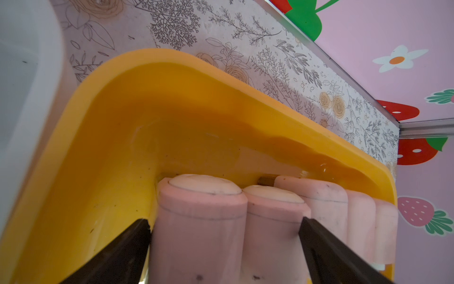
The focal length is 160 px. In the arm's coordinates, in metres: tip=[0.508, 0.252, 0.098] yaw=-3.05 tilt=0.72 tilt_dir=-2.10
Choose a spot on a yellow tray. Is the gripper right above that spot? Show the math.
Yellow tray: pixel (234, 128)
Where the gripper would land: (191, 199)
Error right in the image ≈ 0.042 m
Error up in the image ≈ 0.069 m
Image right, in the arm's axes = (cos(yaw), sin(yaw)) = (cos(-3.05), sin(-3.05)) = (-0.996, -0.091)
Image up, in the arm's axes = (-sin(yaw), cos(yaw)) = (0.091, -0.996)
Move = error right × image right + error up × image up = 0.042 × (-0.996, -0.091) + 0.069 × (0.091, -0.996) = (-0.036, -0.073) m
Goal = tip + move = (0.508, 0.252) + (-0.036, -0.073) = (0.472, 0.179) m
Length of the move = √((-0.036)² + (-0.073)²) = 0.081 m
Lined up (within 0.02 m)? 0.081 ≥ 0.02, so no
